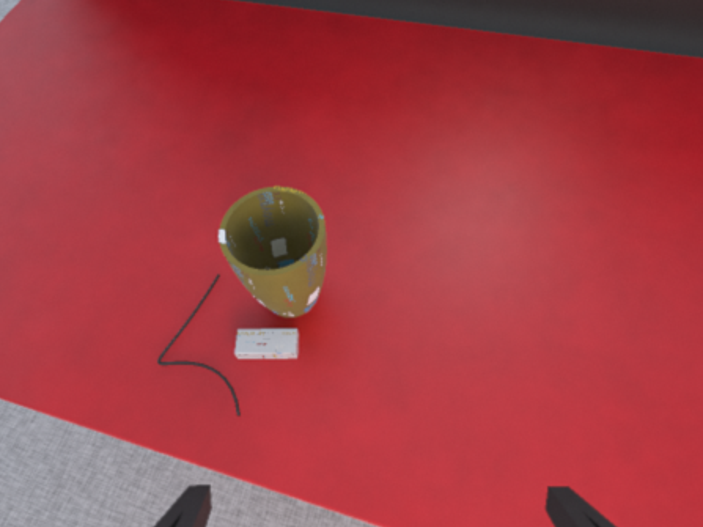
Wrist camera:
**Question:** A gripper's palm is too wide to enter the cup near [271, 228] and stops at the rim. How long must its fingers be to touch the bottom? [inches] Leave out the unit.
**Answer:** 4.6

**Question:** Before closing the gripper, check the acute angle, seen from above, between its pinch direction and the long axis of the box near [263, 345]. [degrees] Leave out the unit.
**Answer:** 1

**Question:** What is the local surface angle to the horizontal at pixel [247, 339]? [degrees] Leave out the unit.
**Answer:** 0

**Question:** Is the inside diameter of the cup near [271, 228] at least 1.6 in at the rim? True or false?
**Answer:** true

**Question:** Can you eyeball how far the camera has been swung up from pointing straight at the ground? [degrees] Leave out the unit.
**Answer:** 30

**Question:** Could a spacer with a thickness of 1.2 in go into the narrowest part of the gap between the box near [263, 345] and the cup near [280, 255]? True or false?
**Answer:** false

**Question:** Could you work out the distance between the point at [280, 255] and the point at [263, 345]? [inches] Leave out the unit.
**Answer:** 3.7

